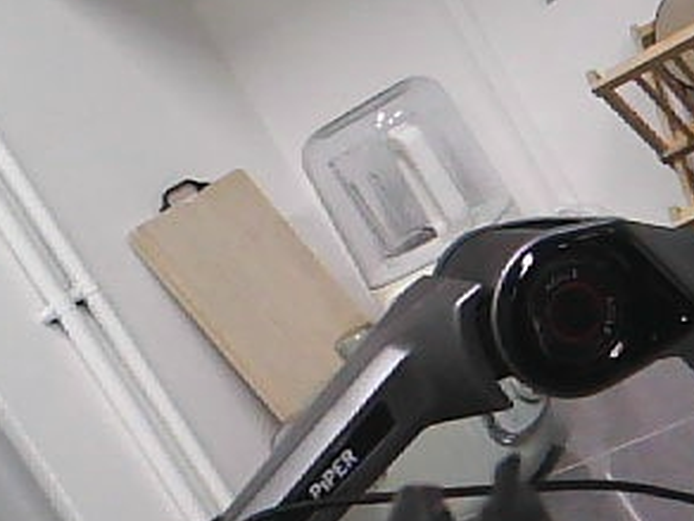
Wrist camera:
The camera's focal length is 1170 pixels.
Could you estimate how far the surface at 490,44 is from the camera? 1.51 m
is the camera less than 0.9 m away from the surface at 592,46 no
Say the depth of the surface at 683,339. 0.42 m
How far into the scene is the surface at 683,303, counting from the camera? 0.42 m
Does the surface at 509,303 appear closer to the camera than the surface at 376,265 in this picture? yes
